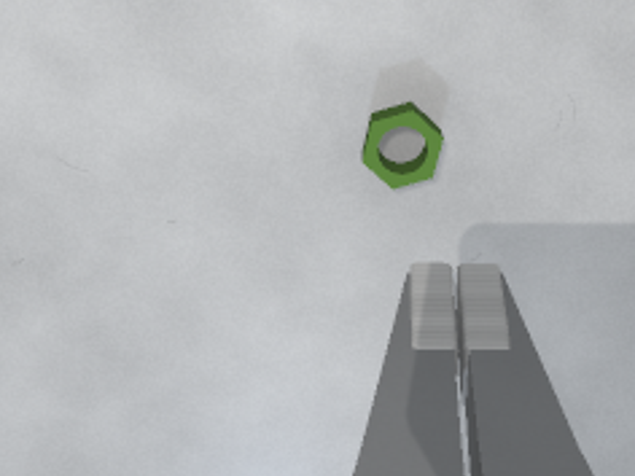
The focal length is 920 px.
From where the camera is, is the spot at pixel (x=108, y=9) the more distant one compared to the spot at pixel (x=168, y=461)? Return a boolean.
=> False
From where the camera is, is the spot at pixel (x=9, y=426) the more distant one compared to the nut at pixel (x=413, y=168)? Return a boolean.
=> True
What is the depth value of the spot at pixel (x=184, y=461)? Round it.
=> Approx. 24 centimetres
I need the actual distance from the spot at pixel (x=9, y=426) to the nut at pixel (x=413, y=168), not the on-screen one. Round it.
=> Approx. 12 centimetres
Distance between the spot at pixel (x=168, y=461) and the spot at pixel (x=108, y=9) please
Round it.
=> Approx. 11 centimetres
